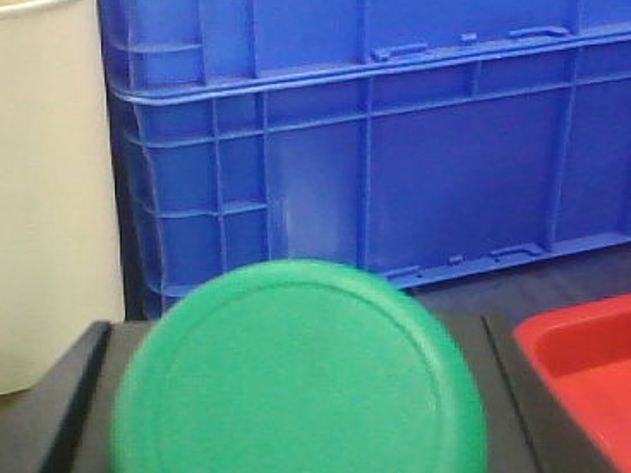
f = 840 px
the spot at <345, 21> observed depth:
0.46 m.
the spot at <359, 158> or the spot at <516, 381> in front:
The spot at <516, 381>.
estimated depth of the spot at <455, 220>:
0.56 m.
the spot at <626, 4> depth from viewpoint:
0.51 m.
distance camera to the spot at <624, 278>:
0.58 m.
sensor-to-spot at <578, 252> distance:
0.60 m.
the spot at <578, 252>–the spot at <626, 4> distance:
0.18 m.
